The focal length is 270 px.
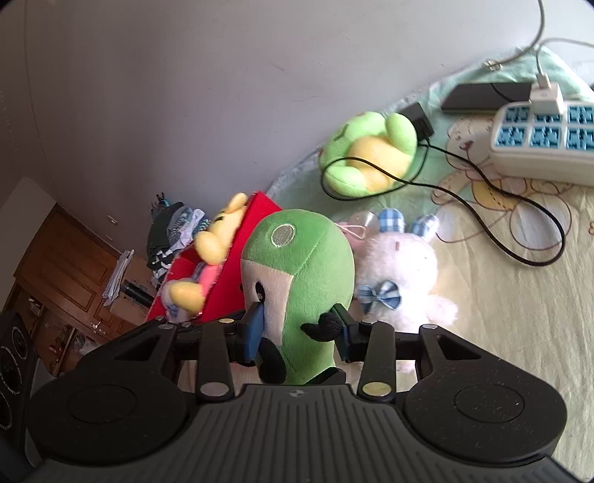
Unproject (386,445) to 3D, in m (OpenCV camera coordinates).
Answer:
(0.017, 0.038, 0.040)

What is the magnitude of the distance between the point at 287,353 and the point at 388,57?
537 mm

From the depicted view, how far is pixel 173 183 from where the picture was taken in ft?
3.37

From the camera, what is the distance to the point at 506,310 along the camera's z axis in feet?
0.54

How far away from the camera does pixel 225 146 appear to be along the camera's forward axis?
2.550 feet

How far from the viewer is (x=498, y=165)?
0.729 feet

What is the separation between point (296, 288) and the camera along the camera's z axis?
13.1 cm

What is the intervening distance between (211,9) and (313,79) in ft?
0.95

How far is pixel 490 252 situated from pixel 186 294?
0.30 meters

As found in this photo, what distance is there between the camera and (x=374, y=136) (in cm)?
35.9

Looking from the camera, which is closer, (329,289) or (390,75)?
(329,289)

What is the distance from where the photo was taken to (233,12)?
425 mm

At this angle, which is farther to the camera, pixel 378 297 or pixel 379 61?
pixel 379 61

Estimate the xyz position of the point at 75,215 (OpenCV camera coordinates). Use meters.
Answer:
(-2.125, -0.245, 2.014)

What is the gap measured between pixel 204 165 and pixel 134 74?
0.40 metres

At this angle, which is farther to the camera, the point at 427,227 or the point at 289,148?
the point at 289,148

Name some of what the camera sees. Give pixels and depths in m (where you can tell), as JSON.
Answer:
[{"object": "wooden cabinet", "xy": [63, 268], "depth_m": 1.956}, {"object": "dark phone", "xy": [483, 99], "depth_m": 0.299}, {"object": "white power strip", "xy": [546, 145]}, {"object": "black cable", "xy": [495, 240]}, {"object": "green plush doll", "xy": [301, 282], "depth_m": 0.131}, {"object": "green frog plush", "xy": [368, 156], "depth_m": 0.346}]

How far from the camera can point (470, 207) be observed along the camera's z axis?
0.24m
